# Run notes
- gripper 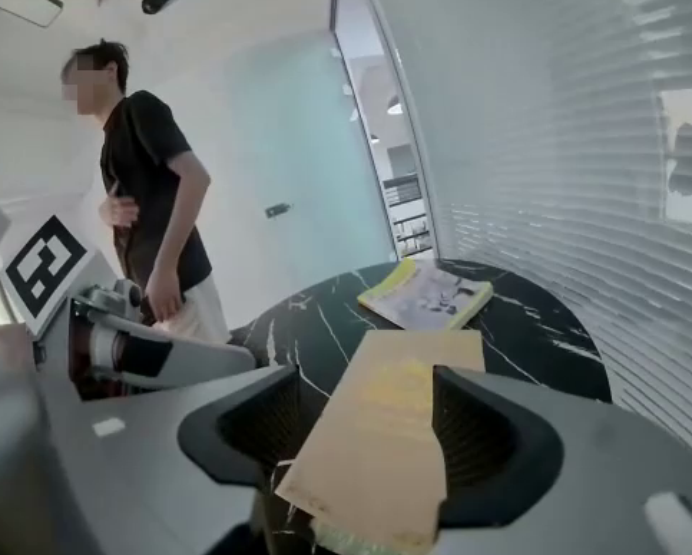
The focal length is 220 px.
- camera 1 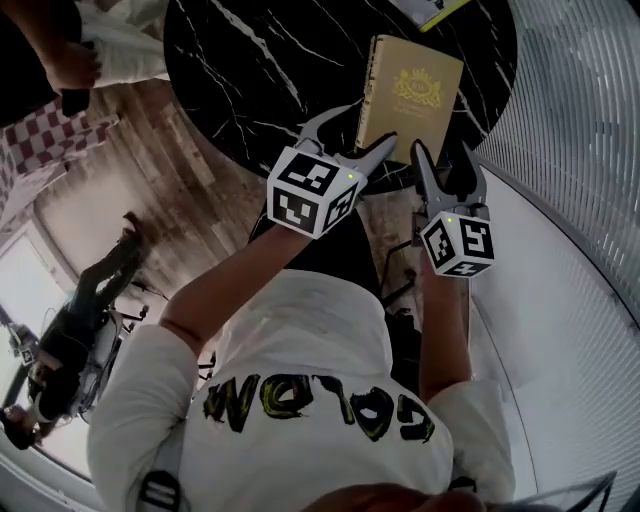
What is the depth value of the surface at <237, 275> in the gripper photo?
1.73 m.
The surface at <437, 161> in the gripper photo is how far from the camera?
0.63 m.
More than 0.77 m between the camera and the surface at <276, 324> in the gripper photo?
No.
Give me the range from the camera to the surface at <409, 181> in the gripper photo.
1.84 m.
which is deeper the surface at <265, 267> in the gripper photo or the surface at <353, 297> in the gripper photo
The surface at <265, 267> in the gripper photo.
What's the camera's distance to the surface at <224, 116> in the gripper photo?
1.28 m.
